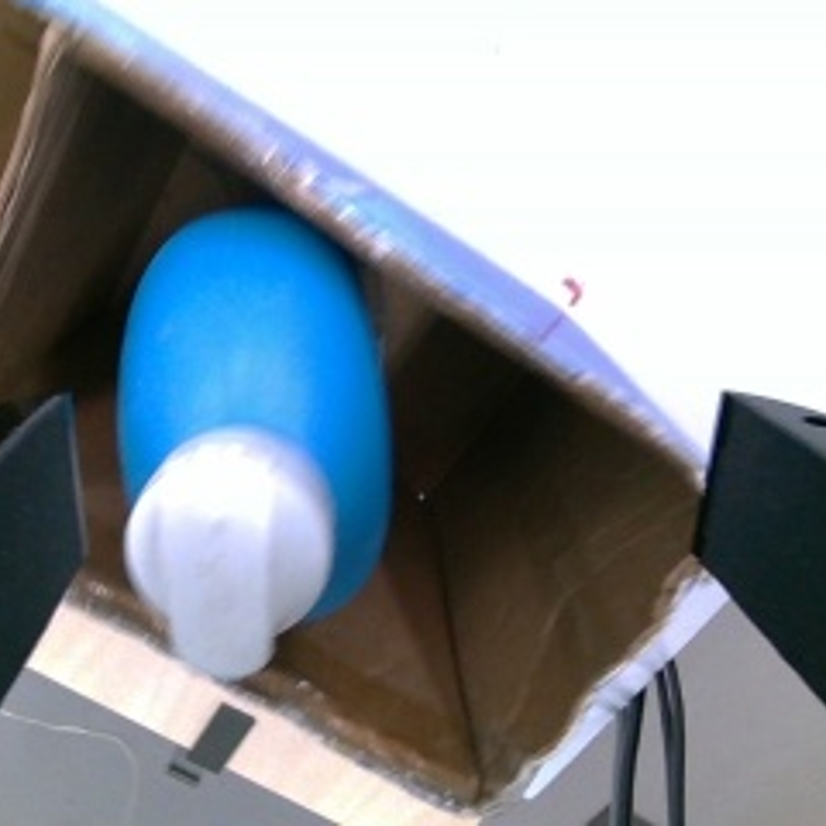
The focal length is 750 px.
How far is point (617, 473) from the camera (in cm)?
19.6
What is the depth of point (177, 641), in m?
0.117
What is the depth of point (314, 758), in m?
0.405
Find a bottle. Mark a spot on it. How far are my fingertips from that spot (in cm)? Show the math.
Where the fingertips would meet: at (387, 462), depth ≈ 11.4 cm
Bottle: at (256, 407), depth ≈ 12.9 cm
Forward = object depth − fingertip depth = 12.9 − 11.4 = 1.5 cm
Right of the fingertips ≈ -2.1 cm
Down from the fingertips ≈ -0.8 cm
Distance = √(forward² + right² + down²) = √(1.5² + (-2.1)² + (-0.8)²) = 2.7 cm
